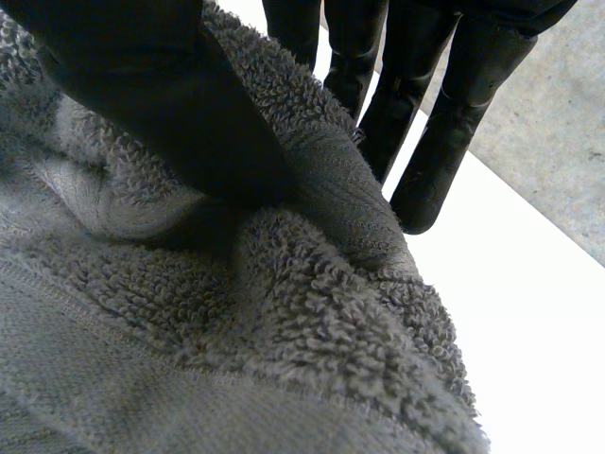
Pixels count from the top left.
Question: How far does point (502, 172) lie from the point of view of this shot?
Answer: approximately 0.601 metres

Question: In three-dimensional space, how far apart are point (581, 204) and point (594, 85)?
Answer: approximately 0.170 metres

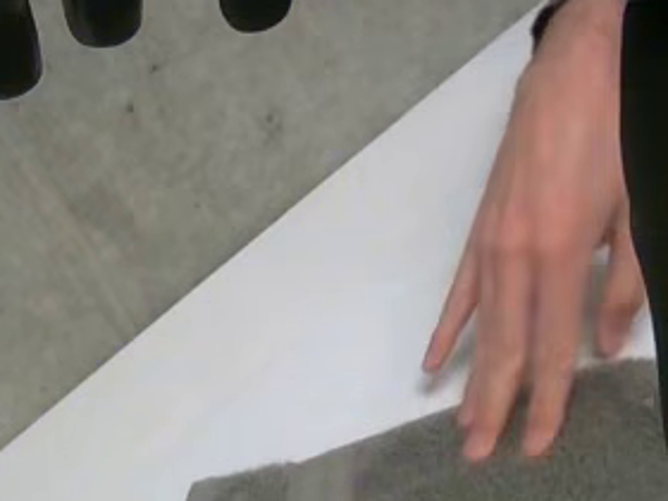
Question: How far does point (325, 275) lie from the point of view of this shot?
Answer: approximately 0.720 metres

Question: In three-dimensional space, how far apart are point (325, 275) and point (399, 34)?
Answer: approximately 0.323 metres

